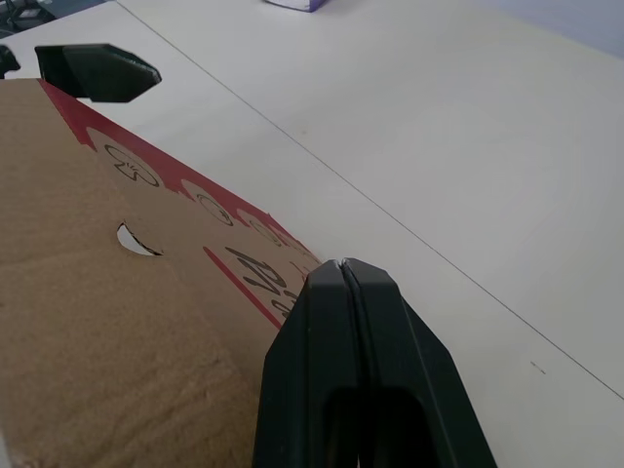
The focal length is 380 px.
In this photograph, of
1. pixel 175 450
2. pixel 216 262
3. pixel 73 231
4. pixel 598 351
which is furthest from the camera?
pixel 598 351

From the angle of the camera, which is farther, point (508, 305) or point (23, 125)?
point (508, 305)

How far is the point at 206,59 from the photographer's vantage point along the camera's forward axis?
0.502 m

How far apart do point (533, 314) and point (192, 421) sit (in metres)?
0.285

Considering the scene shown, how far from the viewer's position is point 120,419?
66mm

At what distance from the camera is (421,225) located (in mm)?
330

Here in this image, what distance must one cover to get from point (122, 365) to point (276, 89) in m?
0.433

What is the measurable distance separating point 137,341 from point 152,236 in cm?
3.1

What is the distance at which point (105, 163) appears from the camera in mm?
118

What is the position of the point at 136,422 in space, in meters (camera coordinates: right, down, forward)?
(-0.031, 0.033, 0.067)

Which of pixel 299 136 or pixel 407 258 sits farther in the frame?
pixel 299 136

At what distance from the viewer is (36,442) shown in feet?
0.193

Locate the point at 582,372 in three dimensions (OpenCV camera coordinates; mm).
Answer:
(182, 93, 255)

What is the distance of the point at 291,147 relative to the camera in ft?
1.297

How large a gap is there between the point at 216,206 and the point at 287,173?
0.611 feet

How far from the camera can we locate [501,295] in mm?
290

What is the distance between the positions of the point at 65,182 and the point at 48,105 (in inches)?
2.29

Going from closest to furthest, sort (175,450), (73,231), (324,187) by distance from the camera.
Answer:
(175,450) < (73,231) < (324,187)

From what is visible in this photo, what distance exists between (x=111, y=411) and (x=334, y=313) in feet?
0.140

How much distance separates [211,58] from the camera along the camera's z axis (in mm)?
505

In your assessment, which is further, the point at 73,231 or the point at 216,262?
the point at 216,262

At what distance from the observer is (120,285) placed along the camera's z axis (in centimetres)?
8.4

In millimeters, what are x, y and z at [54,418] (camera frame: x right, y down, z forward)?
(-42, 30, 62)
